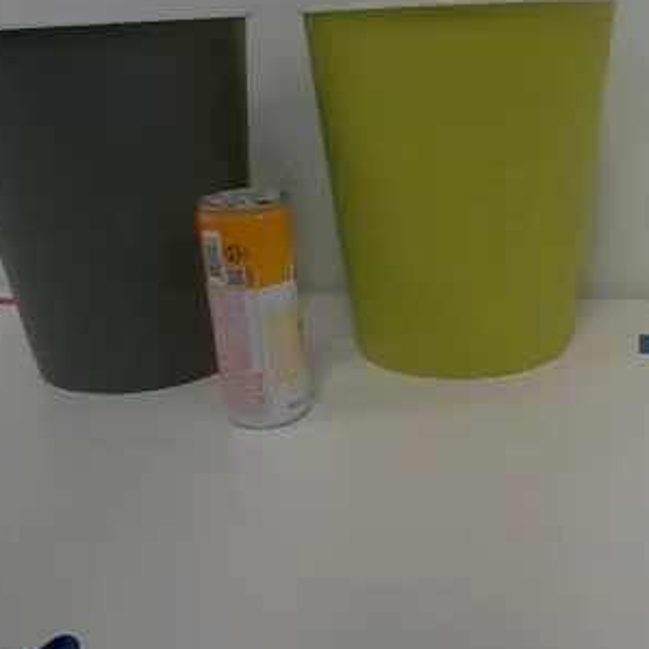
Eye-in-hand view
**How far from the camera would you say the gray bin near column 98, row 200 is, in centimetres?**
50.4

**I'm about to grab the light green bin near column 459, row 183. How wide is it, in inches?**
6.7

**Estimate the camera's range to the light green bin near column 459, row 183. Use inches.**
19.7

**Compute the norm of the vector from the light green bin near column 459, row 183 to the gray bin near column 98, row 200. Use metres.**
0.214

